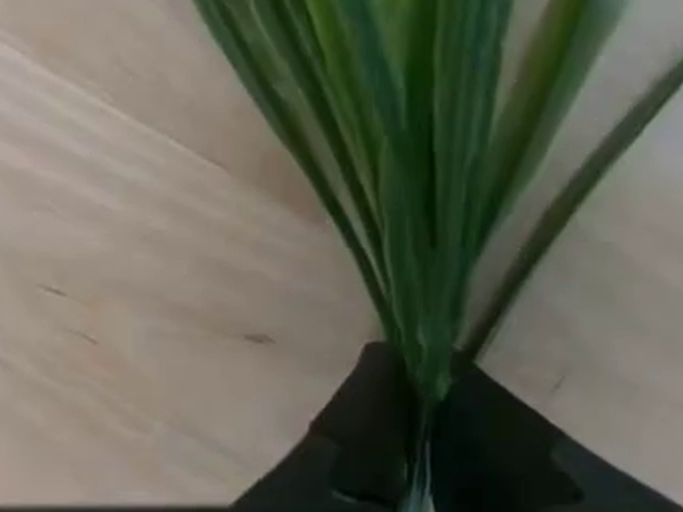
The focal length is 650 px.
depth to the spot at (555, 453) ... 7 cm
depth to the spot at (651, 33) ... 8 cm
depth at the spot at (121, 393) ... 10 cm
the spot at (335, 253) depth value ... 9 cm
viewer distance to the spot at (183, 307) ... 9 cm
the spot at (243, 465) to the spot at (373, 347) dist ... 3 cm
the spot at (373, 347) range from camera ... 9 cm
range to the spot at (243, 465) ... 10 cm
